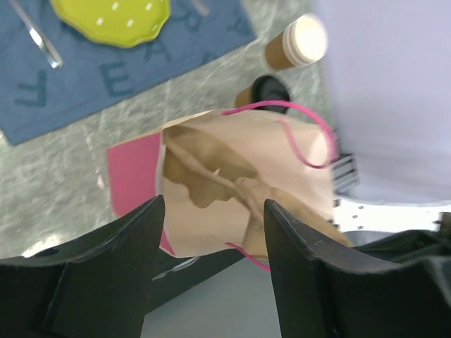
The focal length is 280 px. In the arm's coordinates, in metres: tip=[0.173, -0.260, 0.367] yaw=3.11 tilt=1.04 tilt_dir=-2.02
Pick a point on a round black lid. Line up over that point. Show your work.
Round black lid: at (266, 87)
Spot straight below the gripper: (99, 185)
Offset right in the picture ~ 0.254 m
Offset up in the picture ~ 0.176 m
Picture right, in the arm's axes = (cos(yaw), sin(yaw)) = (cos(3.11), sin(3.11)) = (-1.000, 0.032)
Picture up, in the arm's axes = (-sin(yaw), cos(yaw)) = (-0.032, -1.000)
Move = offset right * picture right + offset up * picture up = 0.254 * (-1.000, 0.032) + 0.176 * (-0.032, -1.000) = (-0.260, -0.168) m
New position = tip + move = (0.173, -0.260) + (-0.260, -0.168) = (-0.087, -0.428) m
Distance to move = sqrt((-0.260)**2 + (-0.168)**2) = 0.310 m
Lined up before moving (within 0.02 m)? 0.310 >= 0.02, so no
